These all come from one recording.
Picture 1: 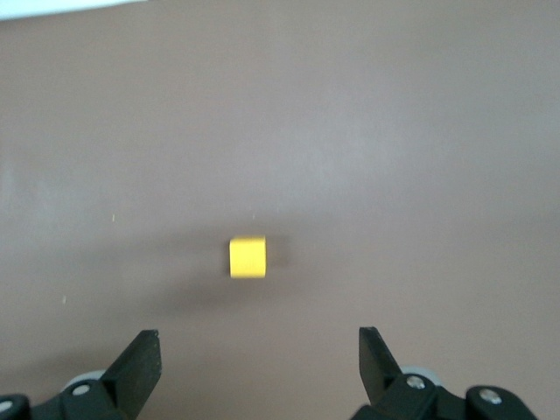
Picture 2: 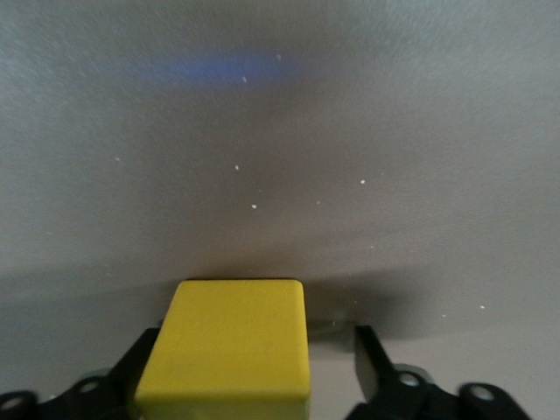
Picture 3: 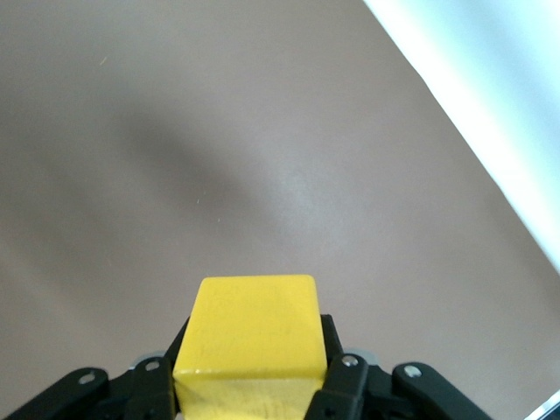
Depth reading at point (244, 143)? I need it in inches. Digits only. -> 18.3
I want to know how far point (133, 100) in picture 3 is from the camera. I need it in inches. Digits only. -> 17.5
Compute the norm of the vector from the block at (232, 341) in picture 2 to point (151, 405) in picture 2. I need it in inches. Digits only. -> 1.2
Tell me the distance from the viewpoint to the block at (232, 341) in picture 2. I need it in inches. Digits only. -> 4.5
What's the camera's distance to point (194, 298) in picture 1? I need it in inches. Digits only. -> 20.9
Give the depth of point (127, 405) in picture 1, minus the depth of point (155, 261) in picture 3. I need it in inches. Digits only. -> -14.0
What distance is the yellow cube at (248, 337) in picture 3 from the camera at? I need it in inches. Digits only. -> 5.0
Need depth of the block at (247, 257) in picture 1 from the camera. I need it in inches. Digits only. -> 19.1
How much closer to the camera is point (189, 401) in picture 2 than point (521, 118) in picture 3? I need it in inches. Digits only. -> 14.9
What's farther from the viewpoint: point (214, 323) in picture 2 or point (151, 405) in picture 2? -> point (214, 323) in picture 2
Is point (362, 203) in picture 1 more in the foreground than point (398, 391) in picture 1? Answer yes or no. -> No.
